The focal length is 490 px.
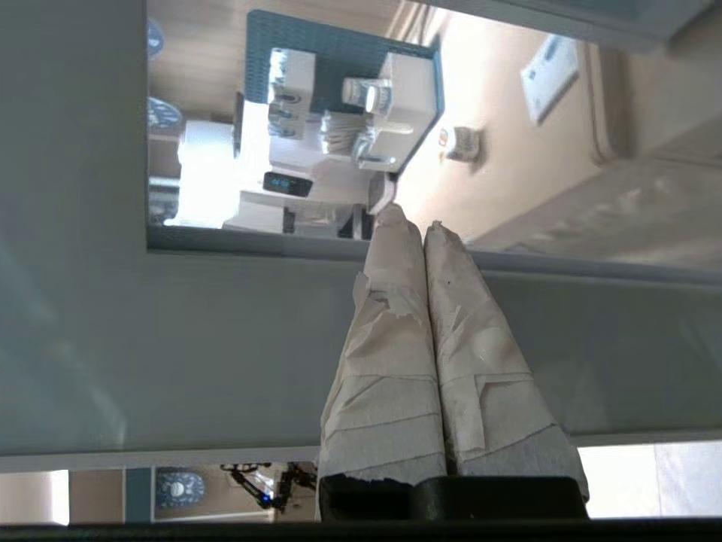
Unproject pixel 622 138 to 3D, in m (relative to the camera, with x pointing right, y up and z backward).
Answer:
(0.276, 0.139, -0.502)

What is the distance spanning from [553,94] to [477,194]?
9.40 inches

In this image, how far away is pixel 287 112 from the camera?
1062 millimetres

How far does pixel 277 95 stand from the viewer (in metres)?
1.035

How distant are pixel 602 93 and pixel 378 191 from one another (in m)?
0.846

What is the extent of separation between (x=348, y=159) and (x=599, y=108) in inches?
30.53

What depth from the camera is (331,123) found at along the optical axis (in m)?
1.201

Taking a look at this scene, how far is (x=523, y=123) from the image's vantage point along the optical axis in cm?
68.1

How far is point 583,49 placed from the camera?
1.765 feet

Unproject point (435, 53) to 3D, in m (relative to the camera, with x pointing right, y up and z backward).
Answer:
(0.162, 0.472, -1.055)

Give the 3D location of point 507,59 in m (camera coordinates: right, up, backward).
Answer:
(0.225, 0.325, -0.739)

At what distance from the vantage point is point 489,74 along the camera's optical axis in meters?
0.796

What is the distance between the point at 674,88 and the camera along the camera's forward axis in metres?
0.440

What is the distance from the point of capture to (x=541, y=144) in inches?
25.19

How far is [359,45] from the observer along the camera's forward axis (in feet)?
3.378

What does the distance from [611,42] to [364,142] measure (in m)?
0.757
